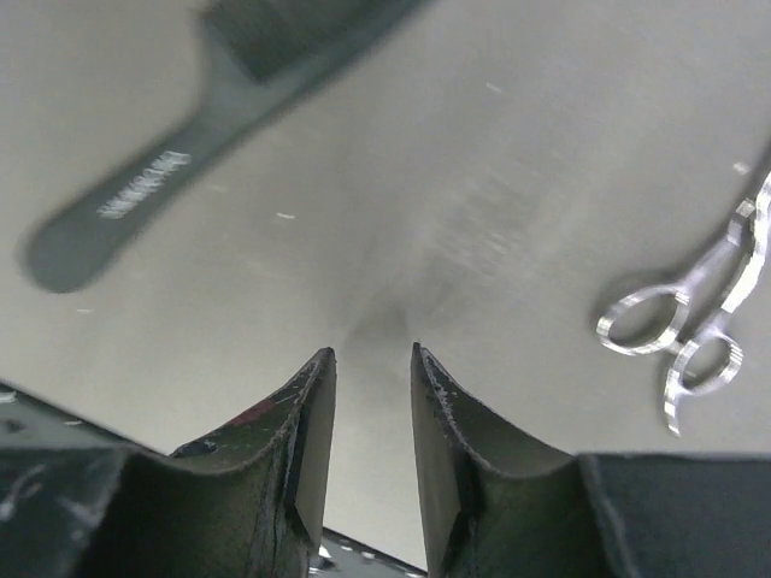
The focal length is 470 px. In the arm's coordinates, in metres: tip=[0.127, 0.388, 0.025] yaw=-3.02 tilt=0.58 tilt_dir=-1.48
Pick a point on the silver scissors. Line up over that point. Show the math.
Silver scissors: at (714, 325)
Going straight down, the gripper lands at: (373, 341)
Gap right in the image ≈ 0.120 m
Gap up in the image ≈ 0.006 m
Image right, in the arm's axes = (cos(yaw), sin(yaw)) = (cos(-3.02), sin(-3.02)) = (-0.993, -0.121)
Image up, in the arm's axes = (-sin(yaw), cos(yaw)) = (0.121, -0.993)
Move = gap right × image right + gap up × image up = 0.120 × (-0.993, -0.121) + 0.006 × (0.121, -0.993) = (-0.118, -0.020) m
Target = tip + move = (0.127, 0.388) + (-0.118, -0.020) = (0.009, 0.368) m
Distance to move = √((-0.118)² + (-0.020)²) = 0.120 m
Lined up before the move (within 0.02 m)? 0.120 ≥ 0.02, so no
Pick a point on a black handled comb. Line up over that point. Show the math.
Black handled comb: at (146, 181)
Going straight down, the gripper lands at: (373, 341)
Gap right in the image ≈ -0.069 m
Gap up in the image ≈ 0.053 m
Image right, in the arm's axes = (cos(yaw), sin(yaw)) = (cos(-3.02), sin(-3.02)) = (-0.993, -0.121)
Image up, in the arm's axes = (-sin(yaw), cos(yaw)) = (0.121, -0.993)
Move = gap right × image right + gap up × image up = -0.069 × (-0.993, -0.121) + 0.053 × (0.121, -0.993) = (0.075, -0.044) m
Target = tip + move = (0.127, 0.388) + (0.075, -0.044) = (0.202, 0.344) m
Distance to move = √(0.075² + (-0.044)²) = 0.087 m
Lined up before the move (within 0.02 m)? 0.087 ≥ 0.02, so no
